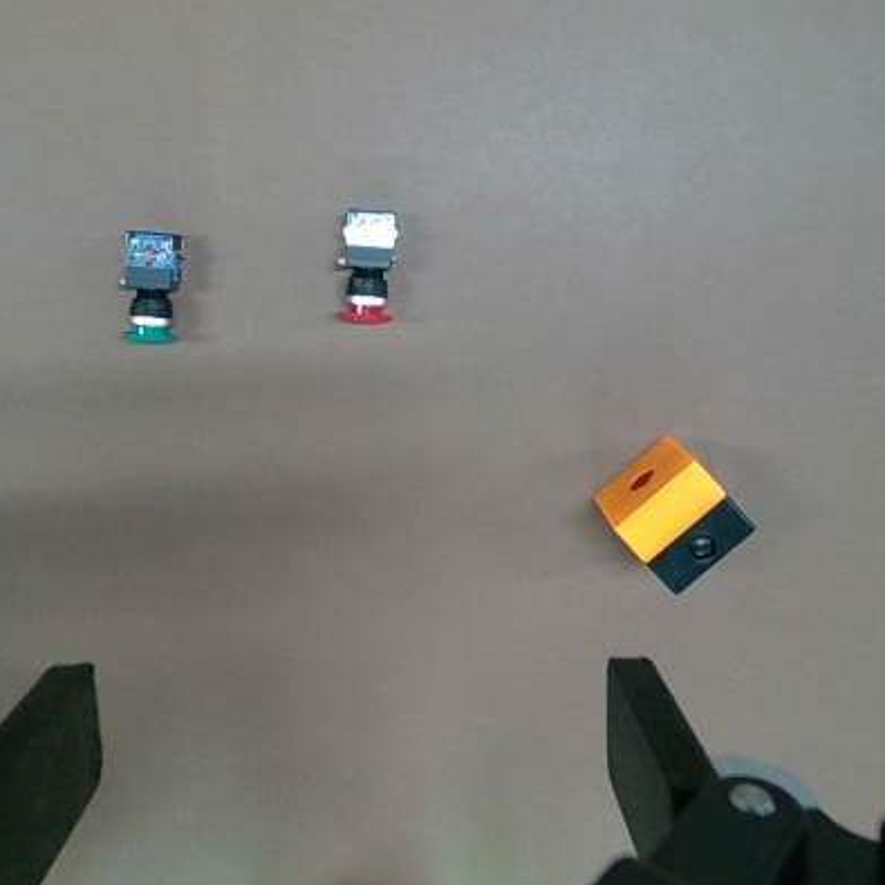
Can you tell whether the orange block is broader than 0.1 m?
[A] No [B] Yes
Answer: A
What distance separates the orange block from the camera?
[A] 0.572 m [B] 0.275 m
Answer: A
